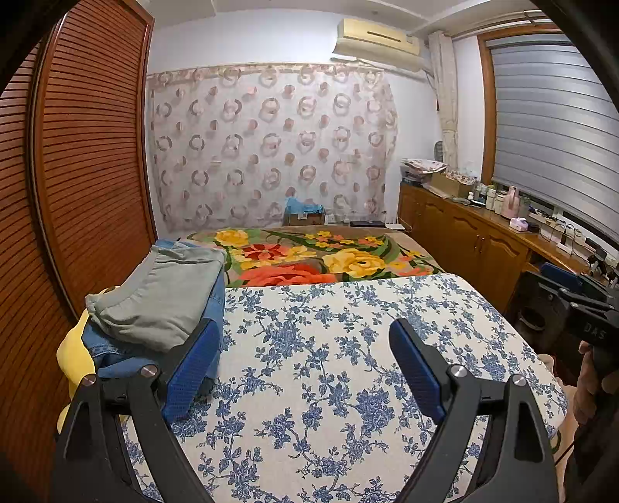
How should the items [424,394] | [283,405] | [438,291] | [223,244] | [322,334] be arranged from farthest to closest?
1. [223,244]
2. [438,291]
3. [322,334]
4. [283,405]
5. [424,394]

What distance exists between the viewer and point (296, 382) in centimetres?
27.3

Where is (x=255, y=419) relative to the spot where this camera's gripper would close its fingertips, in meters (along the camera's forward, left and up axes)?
(0.093, 0.054, -0.146)

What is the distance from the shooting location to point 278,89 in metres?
1.615

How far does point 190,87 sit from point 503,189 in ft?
8.801

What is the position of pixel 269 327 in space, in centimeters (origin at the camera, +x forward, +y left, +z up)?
(36.4, 5.4, -10.6)

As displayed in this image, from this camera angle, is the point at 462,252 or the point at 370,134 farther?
the point at 370,134

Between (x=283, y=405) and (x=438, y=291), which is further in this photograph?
(x=438, y=291)

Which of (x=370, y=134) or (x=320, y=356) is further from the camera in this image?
(x=370, y=134)

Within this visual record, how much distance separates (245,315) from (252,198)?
69.75 inches

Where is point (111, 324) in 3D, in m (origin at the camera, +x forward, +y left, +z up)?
(0.192, 0.210, -0.071)

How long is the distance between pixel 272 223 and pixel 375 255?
1.191 metres

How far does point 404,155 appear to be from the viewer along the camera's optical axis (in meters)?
2.003

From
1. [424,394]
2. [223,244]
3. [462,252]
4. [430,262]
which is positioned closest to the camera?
[424,394]

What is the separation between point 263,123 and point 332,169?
725 millimetres

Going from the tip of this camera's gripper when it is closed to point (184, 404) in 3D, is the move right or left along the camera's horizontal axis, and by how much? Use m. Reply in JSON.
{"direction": "left", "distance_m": 0.044}

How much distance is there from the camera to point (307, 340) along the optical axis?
341 mm

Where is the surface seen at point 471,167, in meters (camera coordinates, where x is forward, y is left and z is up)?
(1.570, -1.448, 0.791)

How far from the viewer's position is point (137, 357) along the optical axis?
0.199 m

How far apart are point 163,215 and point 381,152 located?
2073 millimetres

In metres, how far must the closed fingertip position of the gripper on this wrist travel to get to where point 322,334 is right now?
0.237

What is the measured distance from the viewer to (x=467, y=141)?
5.032 ft

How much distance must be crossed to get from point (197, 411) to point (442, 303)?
1.502 feet

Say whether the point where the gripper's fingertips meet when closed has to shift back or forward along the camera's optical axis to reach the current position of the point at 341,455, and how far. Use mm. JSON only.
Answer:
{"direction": "forward", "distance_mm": 54}

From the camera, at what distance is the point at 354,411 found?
0.235m

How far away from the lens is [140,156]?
2.916 ft

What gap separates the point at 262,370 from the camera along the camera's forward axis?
289 millimetres
